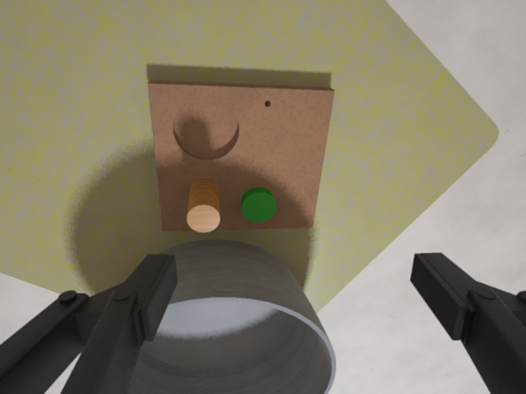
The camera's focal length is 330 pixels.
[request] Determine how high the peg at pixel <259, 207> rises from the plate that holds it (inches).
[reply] 0.3
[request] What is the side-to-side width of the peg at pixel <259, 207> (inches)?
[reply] 1.0
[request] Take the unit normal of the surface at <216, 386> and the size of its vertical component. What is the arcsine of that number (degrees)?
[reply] 10
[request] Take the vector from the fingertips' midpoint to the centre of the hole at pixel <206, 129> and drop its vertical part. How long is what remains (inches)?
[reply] 1.4
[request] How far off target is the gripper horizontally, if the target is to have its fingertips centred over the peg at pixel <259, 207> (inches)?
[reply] 1.7
